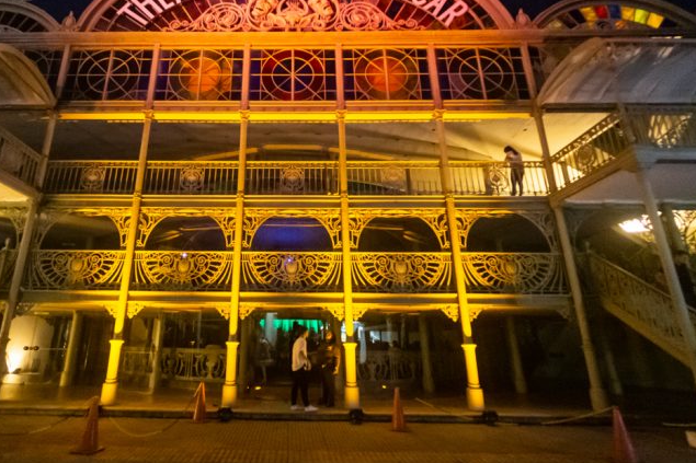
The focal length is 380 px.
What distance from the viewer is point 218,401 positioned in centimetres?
981

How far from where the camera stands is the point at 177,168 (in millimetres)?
10912

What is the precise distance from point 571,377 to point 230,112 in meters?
14.8

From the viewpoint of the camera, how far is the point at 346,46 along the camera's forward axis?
11688 millimetres

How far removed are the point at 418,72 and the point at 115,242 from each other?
1282cm

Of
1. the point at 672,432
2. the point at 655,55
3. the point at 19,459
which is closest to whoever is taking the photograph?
the point at 19,459

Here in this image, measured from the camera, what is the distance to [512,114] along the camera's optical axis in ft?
38.4

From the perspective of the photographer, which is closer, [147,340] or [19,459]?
[19,459]

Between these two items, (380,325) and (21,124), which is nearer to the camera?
(21,124)

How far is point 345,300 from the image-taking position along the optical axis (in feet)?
31.2

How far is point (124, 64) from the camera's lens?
10.9m

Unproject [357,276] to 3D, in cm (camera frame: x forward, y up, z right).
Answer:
(991, -112, 14)

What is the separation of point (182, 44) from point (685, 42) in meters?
13.1

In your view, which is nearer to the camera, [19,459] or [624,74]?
[19,459]

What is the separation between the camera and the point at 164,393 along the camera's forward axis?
1106 centimetres

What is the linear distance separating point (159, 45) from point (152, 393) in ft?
34.9

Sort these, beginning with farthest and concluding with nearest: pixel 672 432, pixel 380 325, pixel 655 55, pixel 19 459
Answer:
pixel 380 325 > pixel 655 55 > pixel 672 432 > pixel 19 459

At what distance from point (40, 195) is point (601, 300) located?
15.0m

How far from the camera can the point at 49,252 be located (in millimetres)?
9131

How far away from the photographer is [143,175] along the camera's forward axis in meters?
9.77

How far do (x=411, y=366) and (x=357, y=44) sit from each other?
10979mm

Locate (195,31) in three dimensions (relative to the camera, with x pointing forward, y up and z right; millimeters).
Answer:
(11003, 6248, -4802)

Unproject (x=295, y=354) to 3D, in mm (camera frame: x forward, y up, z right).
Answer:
(9018, -2880, -1350)
